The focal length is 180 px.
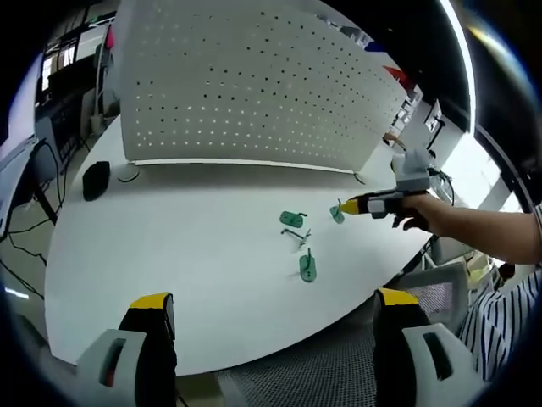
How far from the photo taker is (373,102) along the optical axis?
1.221ft

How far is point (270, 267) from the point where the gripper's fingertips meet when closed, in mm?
140

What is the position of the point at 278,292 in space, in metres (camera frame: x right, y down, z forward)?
(0.008, 0.118, 0.236)

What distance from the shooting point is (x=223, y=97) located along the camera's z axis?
273 mm

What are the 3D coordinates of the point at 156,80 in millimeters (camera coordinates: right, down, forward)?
(-197, -217, 195)

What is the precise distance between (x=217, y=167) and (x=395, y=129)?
4946mm

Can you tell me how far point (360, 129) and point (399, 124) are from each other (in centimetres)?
460.6

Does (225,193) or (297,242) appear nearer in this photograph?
(297,242)

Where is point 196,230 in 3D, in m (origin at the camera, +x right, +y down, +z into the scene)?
(-0.119, 0.032, 0.260)

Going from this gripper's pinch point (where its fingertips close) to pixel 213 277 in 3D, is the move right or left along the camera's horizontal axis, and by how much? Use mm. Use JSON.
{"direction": "left", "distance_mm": 77}

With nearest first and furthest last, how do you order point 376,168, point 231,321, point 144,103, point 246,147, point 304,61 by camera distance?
1. point 231,321
2. point 144,103
3. point 304,61
4. point 246,147
5. point 376,168

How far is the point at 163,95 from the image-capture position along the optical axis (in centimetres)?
22.2

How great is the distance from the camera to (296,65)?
10.22 inches

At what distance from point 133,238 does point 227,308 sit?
0.565 ft

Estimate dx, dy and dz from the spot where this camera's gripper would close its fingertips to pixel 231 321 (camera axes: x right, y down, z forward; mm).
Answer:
(-49, 89, 64)

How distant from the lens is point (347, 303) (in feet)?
0.832

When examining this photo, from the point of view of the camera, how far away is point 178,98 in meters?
0.241

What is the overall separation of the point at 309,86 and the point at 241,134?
0.178 metres

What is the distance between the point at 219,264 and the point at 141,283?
4.66 inches

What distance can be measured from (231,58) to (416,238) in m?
0.729

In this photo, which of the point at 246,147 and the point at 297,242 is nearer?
the point at 297,242

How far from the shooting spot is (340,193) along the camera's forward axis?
472mm

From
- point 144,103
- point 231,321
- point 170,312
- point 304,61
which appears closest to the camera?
point 170,312

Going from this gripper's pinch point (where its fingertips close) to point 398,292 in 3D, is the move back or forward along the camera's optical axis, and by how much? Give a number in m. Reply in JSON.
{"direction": "back", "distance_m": 0.040}

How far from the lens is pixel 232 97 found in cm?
28.5

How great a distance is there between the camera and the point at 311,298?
0.798 ft

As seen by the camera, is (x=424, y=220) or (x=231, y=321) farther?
(x=424, y=220)
